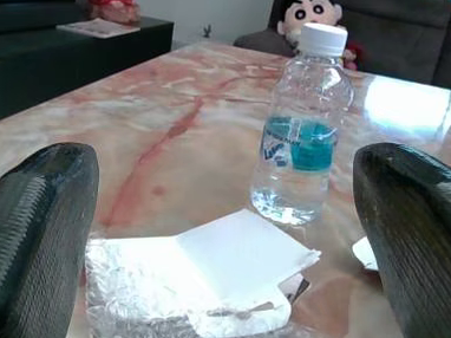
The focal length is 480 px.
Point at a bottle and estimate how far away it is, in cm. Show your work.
Position in the image: (312, 96)
Endpoints: (269, 114), (336, 132)
Apparent size = sqrt((336 - 269)^2 + (132 - 114)^2) = 69 px
Actual size: about 4.5 cm
Distance = focal length * actual size / apparent size = 480 * 4.5 / 69 = 31.3 cm
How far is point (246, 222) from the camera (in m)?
0.284
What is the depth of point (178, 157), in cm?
41.3
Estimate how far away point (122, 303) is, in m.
0.215
